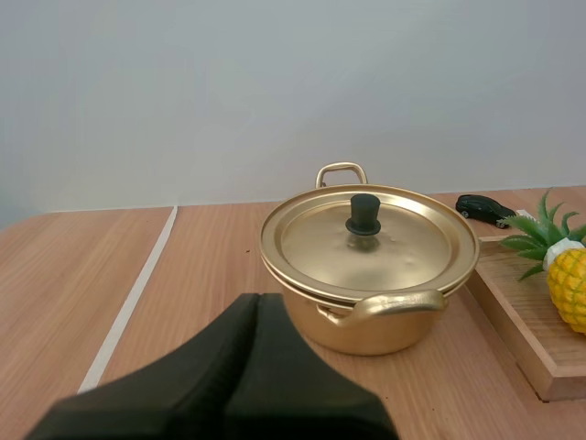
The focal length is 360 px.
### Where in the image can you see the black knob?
(x=363, y=214)

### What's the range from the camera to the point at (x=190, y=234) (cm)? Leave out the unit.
43.3

